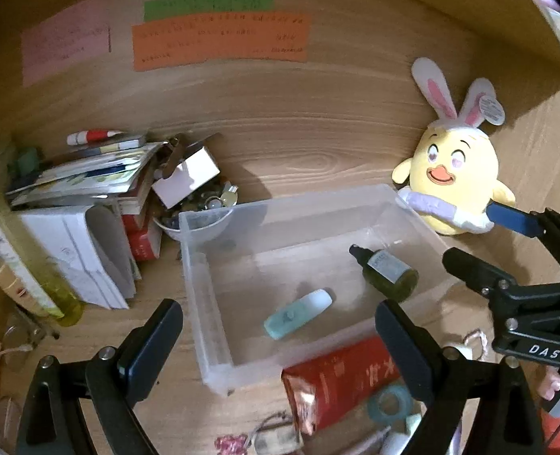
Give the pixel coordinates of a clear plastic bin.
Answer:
(207, 294)

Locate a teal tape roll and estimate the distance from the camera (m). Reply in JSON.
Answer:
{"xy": [390, 403], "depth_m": 0.170}

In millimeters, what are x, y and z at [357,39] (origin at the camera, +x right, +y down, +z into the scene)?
(102, -249, 245)

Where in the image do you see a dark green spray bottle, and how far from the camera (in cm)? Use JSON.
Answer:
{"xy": [390, 274], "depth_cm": 23.3}

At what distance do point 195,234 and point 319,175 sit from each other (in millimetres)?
219

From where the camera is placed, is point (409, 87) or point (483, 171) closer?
point (483, 171)

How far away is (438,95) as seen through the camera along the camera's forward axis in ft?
0.92

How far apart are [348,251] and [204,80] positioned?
281 mm

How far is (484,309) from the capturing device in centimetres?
24.1

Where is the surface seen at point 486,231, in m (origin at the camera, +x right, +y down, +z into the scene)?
(0.299, 0.003, 0.265)

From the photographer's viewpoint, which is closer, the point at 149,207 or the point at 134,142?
the point at 134,142

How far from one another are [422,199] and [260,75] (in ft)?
0.89

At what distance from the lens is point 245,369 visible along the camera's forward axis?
5.20 inches

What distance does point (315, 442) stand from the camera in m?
0.15

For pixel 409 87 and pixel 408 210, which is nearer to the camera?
pixel 408 210

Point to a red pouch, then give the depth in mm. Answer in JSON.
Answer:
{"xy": [339, 379], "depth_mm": 157}

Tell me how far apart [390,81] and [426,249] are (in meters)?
0.25

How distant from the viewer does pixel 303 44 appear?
0.795 ft

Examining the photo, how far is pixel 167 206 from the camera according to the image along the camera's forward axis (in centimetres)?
25.5

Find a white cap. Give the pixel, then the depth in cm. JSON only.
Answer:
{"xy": [319, 300], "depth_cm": 23.9}

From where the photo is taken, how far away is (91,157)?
0.19 meters

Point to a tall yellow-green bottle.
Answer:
(18,246)

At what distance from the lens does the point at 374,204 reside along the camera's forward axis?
32.0 cm
